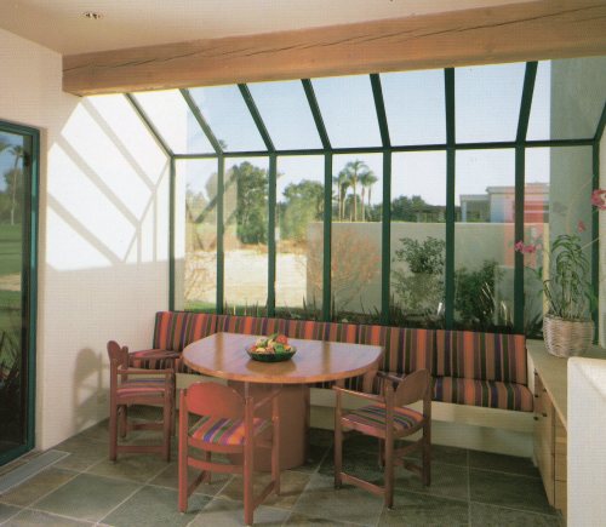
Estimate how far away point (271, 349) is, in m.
3.646
